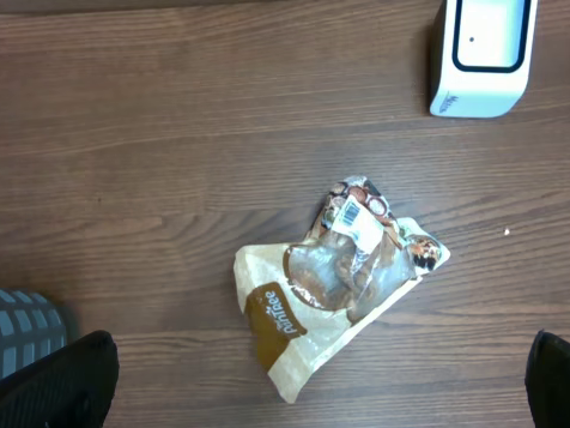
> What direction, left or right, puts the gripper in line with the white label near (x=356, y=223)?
right
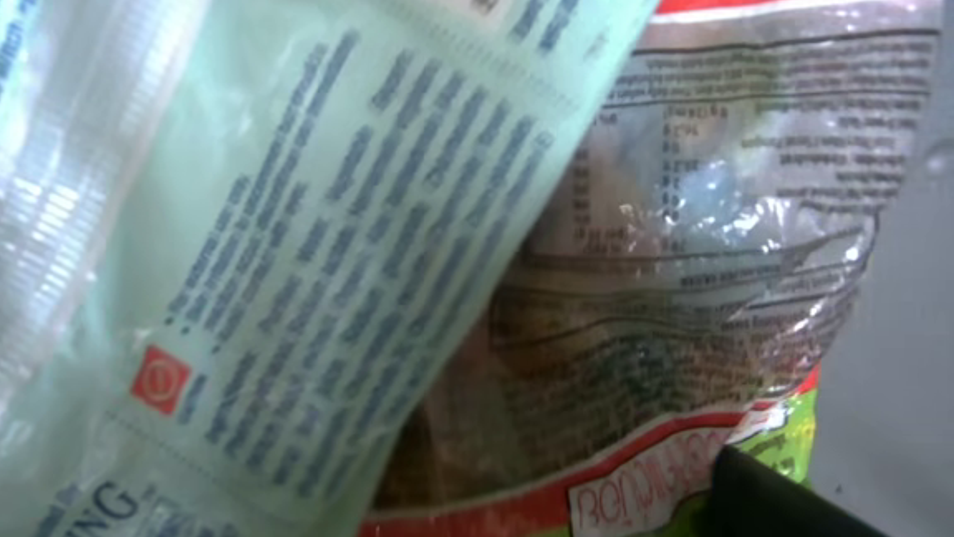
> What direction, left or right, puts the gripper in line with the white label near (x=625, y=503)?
right
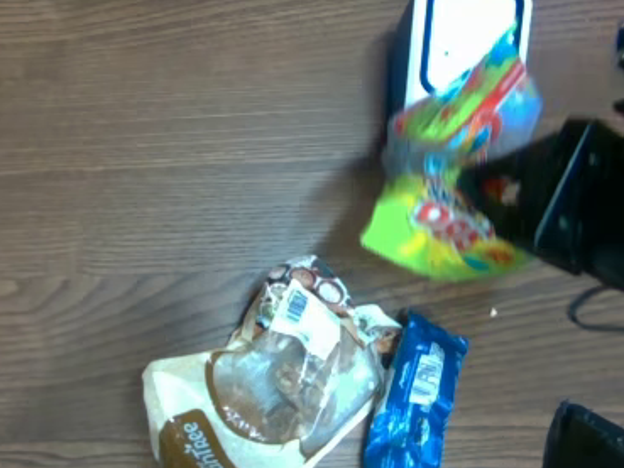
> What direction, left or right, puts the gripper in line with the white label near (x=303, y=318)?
right
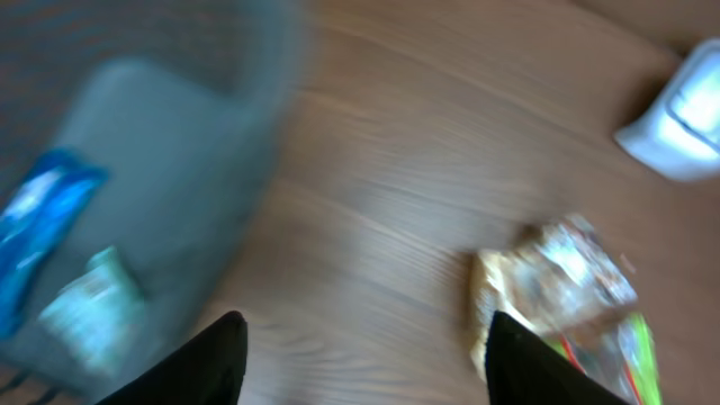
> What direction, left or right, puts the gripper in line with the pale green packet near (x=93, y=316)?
left
